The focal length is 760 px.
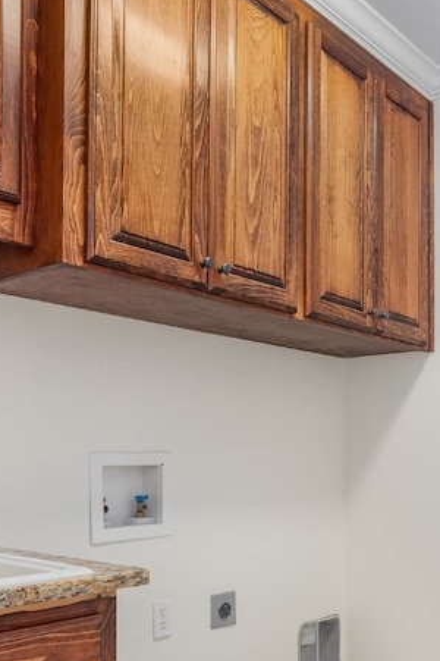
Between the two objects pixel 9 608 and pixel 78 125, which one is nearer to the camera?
pixel 9 608

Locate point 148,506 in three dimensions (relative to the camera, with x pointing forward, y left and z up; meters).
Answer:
(2.26, 0.21, -0.52)

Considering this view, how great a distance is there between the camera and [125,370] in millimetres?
2233

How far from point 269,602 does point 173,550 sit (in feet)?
1.67

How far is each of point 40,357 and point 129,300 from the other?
0.28m

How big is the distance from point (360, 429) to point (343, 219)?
2.94 ft

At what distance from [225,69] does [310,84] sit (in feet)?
1.19

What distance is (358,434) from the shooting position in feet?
9.63

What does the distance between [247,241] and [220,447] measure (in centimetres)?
72

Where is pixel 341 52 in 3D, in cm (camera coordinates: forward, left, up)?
(249, -38, 82)

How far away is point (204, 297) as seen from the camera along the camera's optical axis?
1970mm

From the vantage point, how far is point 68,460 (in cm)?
205

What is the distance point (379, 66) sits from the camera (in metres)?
2.66

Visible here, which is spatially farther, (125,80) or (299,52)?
(299,52)

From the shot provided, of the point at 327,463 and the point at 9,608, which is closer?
the point at 9,608

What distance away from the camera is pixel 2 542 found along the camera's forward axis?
73.8 inches

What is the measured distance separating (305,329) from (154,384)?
486mm

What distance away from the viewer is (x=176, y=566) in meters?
2.27

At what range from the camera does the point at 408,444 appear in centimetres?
278

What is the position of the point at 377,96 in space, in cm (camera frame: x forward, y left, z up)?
(263, -52, 74)

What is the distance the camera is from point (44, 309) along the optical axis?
207cm

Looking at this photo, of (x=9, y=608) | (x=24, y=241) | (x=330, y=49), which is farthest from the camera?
(x=330, y=49)

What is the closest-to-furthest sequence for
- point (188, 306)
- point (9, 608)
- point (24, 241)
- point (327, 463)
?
point (9, 608) < point (24, 241) < point (188, 306) < point (327, 463)
